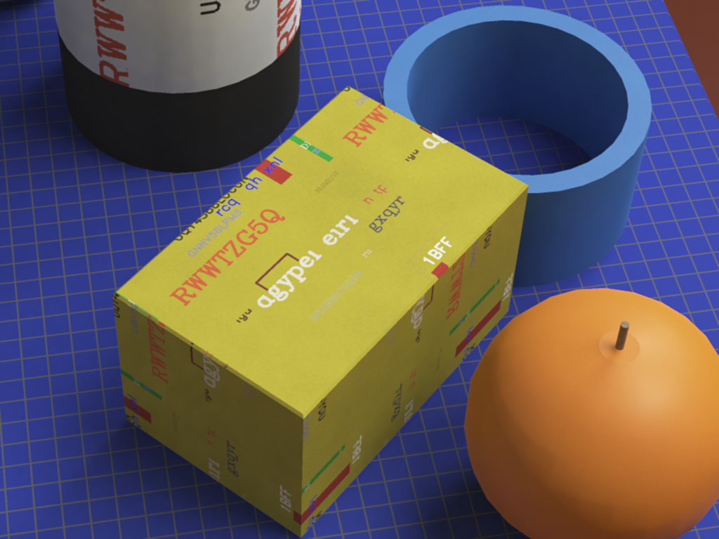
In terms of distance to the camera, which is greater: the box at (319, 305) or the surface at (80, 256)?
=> The surface at (80, 256).
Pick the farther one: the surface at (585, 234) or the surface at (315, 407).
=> The surface at (585, 234).
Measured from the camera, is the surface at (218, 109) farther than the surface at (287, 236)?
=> Yes.
